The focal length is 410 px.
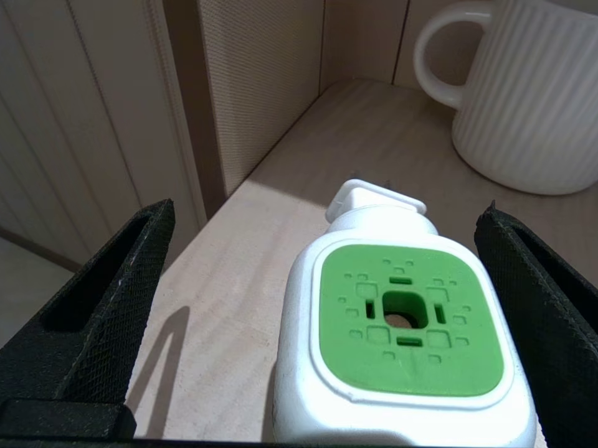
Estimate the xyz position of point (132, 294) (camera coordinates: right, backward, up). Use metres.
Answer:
(-0.037, -0.089, -0.016)

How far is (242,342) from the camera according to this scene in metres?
0.164

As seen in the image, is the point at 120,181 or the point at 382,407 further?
the point at 120,181

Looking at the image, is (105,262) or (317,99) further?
(317,99)

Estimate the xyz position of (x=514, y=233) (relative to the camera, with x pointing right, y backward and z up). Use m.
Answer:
(0.053, -0.100, -0.002)

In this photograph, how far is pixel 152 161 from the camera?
2.032 ft

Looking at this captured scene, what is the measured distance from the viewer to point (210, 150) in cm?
20.6

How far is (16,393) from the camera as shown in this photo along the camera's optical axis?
0.202ft

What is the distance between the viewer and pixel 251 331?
16.7 centimetres

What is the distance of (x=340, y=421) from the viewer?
67 mm

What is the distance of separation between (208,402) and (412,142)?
0.202 meters

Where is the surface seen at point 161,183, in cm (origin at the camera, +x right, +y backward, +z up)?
(-22.2, -65.0, 6.5)

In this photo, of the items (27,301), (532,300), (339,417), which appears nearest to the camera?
(339,417)

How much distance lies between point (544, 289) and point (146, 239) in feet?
0.299

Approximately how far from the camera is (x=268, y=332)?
0.167 meters

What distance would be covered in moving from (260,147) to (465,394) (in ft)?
0.645

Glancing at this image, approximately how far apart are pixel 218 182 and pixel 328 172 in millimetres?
66

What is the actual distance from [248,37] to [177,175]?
1.473 ft

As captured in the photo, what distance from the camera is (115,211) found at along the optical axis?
78.3cm

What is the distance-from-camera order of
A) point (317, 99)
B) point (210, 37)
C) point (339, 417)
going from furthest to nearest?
point (317, 99) > point (210, 37) > point (339, 417)

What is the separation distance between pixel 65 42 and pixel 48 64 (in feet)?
0.229

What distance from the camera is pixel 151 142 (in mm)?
589
